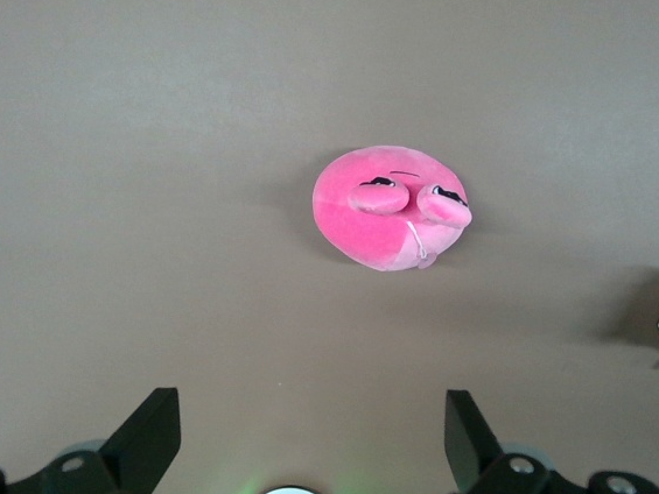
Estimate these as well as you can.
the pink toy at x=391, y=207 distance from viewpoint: 441 millimetres
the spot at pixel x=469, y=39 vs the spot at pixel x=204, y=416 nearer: the spot at pixel x=469, y=39
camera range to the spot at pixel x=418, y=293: 634 millimetres
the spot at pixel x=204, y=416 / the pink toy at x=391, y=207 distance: 462 millimetres
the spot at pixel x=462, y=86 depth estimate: 578 millimetres
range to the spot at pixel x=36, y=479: 108 millimetres
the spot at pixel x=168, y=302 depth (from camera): 656 millimetres
